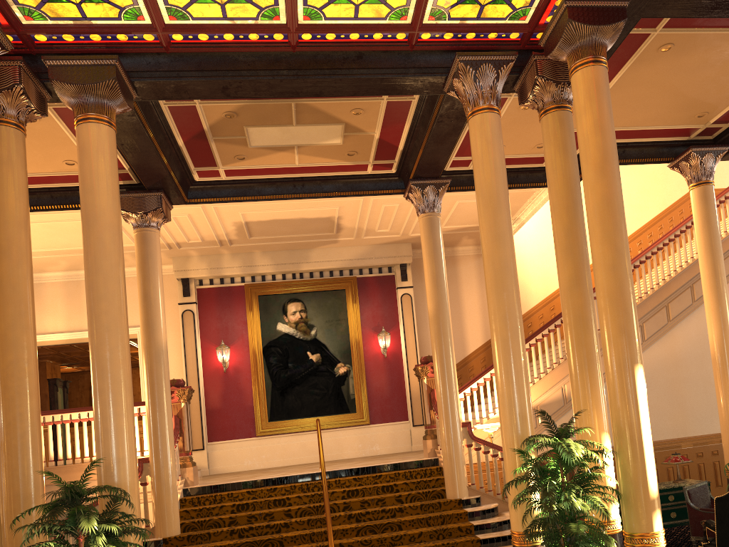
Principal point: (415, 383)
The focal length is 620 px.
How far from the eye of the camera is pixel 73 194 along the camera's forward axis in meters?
9.26

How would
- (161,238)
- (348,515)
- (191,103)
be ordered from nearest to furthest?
1. (191,103)
2. (348,515)
3. (161,238)

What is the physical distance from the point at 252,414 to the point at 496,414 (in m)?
5.81

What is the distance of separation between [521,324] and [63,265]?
11052 mm

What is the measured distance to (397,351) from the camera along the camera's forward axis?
1444cm

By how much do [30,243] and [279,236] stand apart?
23.5ft

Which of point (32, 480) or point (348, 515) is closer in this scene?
point (32, 480)

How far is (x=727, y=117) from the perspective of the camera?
9330mm

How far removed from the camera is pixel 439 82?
22.8 feet

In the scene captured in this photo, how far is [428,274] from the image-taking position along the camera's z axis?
9.67m

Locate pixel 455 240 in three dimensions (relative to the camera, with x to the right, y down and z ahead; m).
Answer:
(0.96, -3.36, 14.52)

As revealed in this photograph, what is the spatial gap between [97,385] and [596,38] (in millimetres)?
5681

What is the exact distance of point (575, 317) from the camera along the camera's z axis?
6564 millimetres

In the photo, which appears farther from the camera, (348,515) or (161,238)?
(161,238)

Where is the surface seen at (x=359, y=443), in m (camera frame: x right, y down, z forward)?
(-1.21, 1.36, 14.11)

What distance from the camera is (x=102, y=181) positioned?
590cm

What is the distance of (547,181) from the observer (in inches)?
268

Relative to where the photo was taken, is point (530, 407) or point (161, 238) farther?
point (161, 238)

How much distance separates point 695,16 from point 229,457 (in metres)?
11.4

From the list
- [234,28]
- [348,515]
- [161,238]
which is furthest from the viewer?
[161,238]

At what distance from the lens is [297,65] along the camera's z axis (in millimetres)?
6513

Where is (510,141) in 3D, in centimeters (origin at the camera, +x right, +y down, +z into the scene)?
(141, -365, 932)

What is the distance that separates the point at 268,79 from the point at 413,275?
28.1 ft
